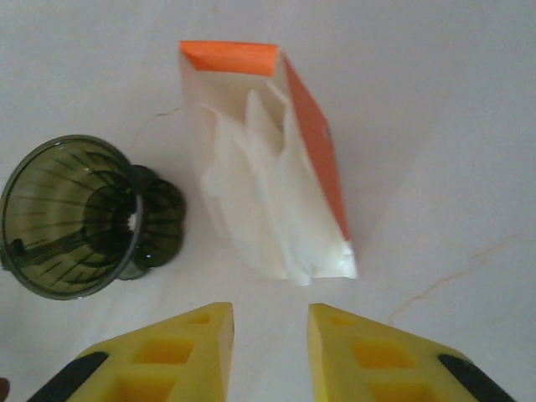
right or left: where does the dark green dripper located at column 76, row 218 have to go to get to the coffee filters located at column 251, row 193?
right
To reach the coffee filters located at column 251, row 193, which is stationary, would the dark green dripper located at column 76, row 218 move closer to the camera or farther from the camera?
closer
